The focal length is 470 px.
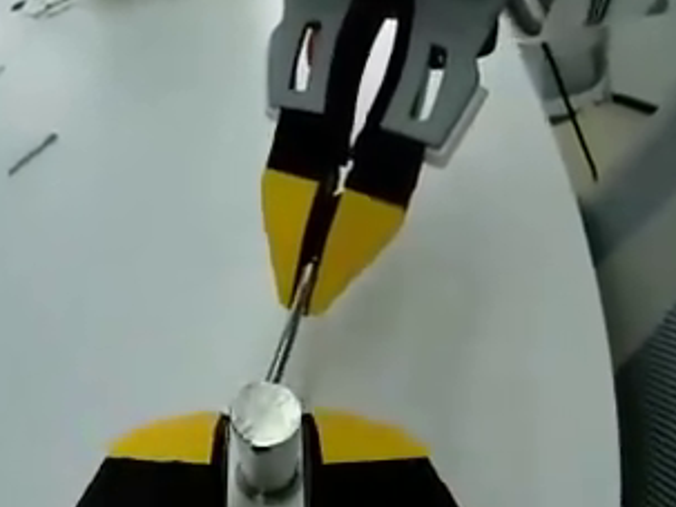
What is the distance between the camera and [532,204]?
0.982 feet

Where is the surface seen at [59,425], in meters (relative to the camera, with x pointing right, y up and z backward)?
(-0.116, -0.078, -0.169)

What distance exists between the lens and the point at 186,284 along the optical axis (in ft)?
0.76

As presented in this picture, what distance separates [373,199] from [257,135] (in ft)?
0.66

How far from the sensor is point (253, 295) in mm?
231

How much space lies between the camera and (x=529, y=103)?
0.40 meters

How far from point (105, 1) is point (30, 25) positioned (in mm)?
123

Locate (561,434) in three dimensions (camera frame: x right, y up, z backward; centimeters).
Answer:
(10.5, -8.4, -19.0)

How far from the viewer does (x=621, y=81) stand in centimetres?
213.0

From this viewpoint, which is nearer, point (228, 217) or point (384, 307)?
point (384, 307)

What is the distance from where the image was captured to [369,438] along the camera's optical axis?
101 millimetres

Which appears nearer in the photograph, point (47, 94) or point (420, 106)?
point (420, 106)

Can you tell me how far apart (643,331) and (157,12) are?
0.61 meters

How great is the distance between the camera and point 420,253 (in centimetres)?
26.1

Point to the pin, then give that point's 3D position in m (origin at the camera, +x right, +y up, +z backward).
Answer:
[268, 434], at (-0.018, -0.051, -0.125)

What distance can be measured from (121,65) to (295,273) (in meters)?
0.36

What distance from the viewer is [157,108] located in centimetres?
34.6

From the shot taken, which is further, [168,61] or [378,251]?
[168,61]
